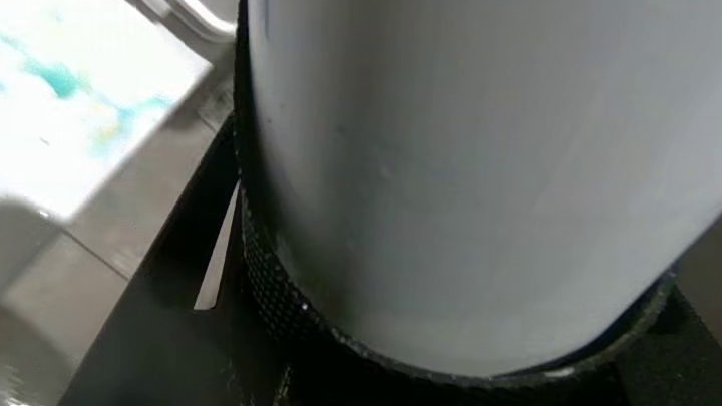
Input: Range to the surface at [35, 124]?
Output: Its depth is about 37.9 cm.
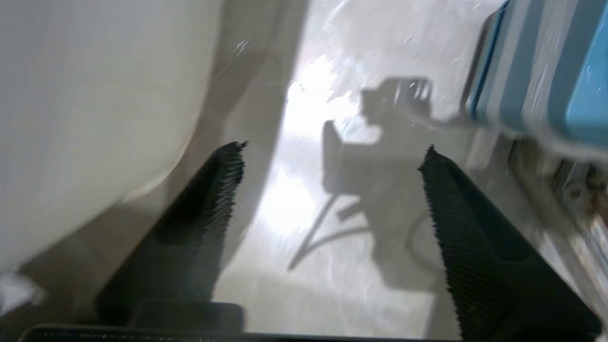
Input: Range to the wet floor at pixel [300, 212]?
Output: Its depth is about 37.1 cm.
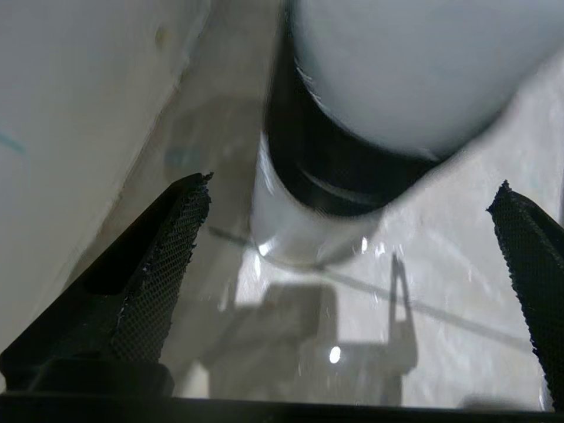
Input: Range to the surface at [561, 88]?
Output: Its depth is about 30.4 cm.
